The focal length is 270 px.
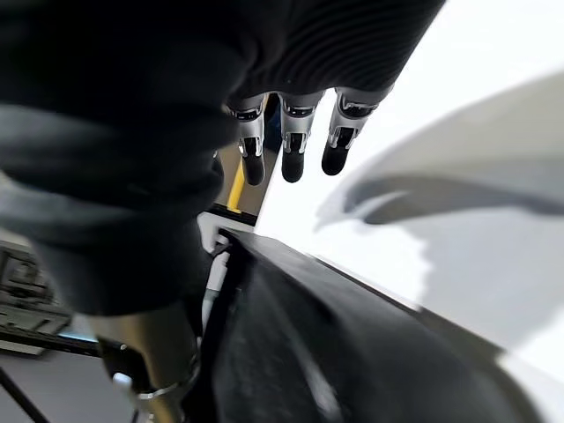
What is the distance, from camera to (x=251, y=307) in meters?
0.106

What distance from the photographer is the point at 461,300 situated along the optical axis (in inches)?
3.31

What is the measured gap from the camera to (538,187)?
7.1 cm

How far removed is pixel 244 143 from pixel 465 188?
10.4 cm

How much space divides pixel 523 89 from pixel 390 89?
3.8 cm

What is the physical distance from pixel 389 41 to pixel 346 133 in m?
0.067

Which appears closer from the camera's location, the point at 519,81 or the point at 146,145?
the point at 146,145

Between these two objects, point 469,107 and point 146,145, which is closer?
point 146,145

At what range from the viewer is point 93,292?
0.062 meters

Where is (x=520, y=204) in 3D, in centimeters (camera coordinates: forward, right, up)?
(7.3, 7.0, 0.5)

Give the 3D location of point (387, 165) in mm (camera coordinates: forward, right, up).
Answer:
(125, 55, 27)

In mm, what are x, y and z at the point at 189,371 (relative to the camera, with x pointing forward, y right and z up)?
(84, -26, -48)

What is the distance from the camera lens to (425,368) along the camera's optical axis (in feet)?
0.253

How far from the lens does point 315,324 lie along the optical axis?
0.085 metres

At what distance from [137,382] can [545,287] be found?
0.381 ft

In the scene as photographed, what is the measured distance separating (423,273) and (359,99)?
6.9cm

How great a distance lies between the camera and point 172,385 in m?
0.083

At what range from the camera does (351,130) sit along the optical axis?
0.441 ft

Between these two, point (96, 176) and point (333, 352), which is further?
point (333, 352)

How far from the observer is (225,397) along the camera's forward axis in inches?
3.58

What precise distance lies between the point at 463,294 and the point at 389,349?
3.1 centimetres
